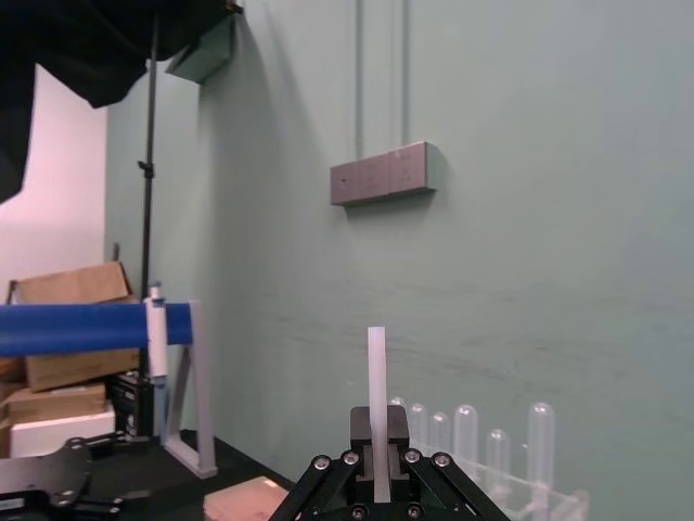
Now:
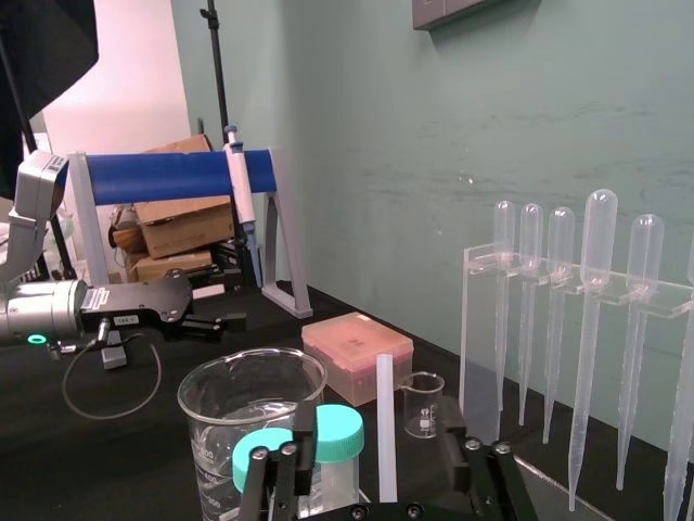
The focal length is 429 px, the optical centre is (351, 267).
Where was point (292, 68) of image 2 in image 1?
[219, 215]
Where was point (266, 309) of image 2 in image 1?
[166, 468]
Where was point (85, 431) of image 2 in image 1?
out of view
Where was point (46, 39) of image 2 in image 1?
out of view
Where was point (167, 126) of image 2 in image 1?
[79, 247]
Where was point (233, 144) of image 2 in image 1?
[155, 299]
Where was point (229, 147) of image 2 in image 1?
[150, 301]
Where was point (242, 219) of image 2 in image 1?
[153, 373]
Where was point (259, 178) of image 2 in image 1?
[177, 330]
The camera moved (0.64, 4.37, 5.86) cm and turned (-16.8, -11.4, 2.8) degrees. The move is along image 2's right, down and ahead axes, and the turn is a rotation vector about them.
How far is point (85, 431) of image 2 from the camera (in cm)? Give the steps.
In image 1: out of view, so can't triangulate
Depth by eye ≈ 42.8 cm
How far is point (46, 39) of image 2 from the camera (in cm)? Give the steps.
In image 1: out of view, so can't triangulate
Depth by eye ≈ 106.8 cm
